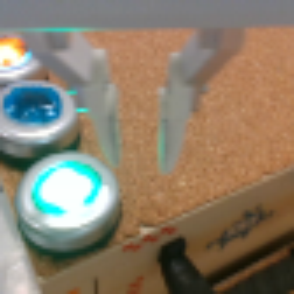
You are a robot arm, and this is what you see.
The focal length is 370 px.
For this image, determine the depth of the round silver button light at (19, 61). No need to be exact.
323 mm.
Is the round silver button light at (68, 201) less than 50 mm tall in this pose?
Yes.
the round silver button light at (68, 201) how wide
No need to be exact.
65 mm.
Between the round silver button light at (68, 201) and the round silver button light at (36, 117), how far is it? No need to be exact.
77 mm.
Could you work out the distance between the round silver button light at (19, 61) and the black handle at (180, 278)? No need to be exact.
234 mm.
